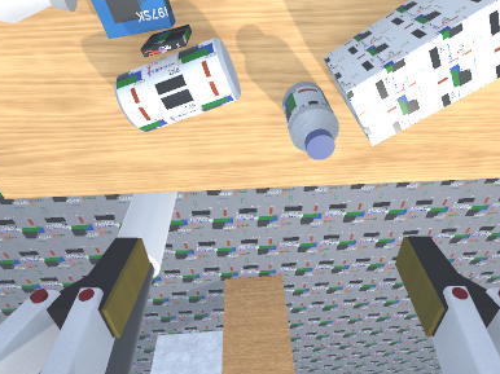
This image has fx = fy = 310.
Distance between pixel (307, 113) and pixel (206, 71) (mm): 111
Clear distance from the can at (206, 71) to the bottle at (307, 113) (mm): 57
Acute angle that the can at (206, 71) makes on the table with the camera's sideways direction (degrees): 20
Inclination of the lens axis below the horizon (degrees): 51
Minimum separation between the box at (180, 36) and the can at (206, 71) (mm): 7
